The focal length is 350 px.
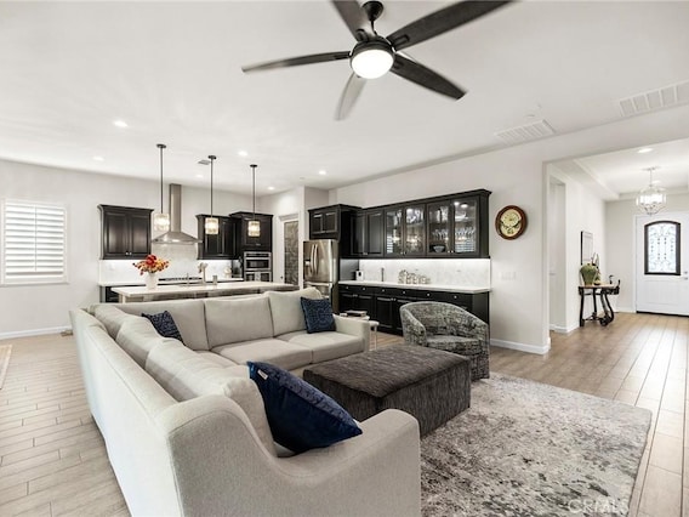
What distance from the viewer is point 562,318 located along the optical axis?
658 centimetres

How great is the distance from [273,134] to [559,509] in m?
4.59

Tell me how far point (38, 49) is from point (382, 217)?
17.7ft

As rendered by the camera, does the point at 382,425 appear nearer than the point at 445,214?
Yes

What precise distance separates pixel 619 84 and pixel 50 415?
600 centimetres

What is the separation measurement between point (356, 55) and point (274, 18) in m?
0.75

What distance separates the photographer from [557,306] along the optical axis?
6.66 metres

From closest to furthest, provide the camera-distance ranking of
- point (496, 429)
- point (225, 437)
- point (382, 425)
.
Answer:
point (225, 437), point (382, 425), point (496, 429)

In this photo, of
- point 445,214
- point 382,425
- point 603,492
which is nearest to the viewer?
point 382,425

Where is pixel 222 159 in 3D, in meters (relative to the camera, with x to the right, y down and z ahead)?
(-2.07, -1.67, 5.83)

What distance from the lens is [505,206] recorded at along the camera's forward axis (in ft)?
17.8

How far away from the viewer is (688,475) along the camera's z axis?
90.7 inches

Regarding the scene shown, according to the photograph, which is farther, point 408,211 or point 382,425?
point 408,211

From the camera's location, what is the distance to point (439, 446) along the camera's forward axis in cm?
255

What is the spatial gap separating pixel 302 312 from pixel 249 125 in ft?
7.96

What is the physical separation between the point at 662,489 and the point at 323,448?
2227 mm

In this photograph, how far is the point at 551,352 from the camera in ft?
16.9

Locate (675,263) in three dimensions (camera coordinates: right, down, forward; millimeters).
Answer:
(7666, 126, 8534)

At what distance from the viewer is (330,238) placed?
24.6ft

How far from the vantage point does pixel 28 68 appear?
2.93 metres

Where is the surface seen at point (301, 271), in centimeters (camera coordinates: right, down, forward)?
(-101, 29, 806)

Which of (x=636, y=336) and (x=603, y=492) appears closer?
(x=603, y=492)

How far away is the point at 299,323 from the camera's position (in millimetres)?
4236
